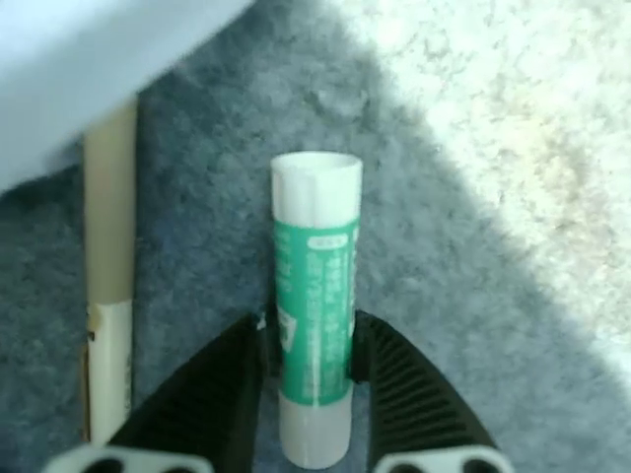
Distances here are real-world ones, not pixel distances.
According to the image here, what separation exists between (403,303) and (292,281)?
0.121ft

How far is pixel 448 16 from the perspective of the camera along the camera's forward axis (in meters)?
0.094

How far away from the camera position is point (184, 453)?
0.076 metres

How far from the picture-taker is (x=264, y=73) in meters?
0.098

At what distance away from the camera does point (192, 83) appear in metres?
0.099

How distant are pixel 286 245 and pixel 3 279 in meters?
0.081

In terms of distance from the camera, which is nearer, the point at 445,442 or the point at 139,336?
the point at 445,442

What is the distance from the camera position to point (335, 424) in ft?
0.367

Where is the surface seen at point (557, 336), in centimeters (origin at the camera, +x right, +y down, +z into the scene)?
(6.3, 2.7, 12.2)

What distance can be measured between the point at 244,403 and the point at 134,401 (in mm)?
61

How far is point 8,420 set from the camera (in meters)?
0.136

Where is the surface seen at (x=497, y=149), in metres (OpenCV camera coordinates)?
(0.040, -0.021, 0.104)

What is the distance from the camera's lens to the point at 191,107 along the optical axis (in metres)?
0.101

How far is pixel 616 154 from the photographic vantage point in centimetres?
10.4

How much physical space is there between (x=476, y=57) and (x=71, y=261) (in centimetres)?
11.0

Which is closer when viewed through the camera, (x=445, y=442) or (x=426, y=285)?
(x=445, y=442)
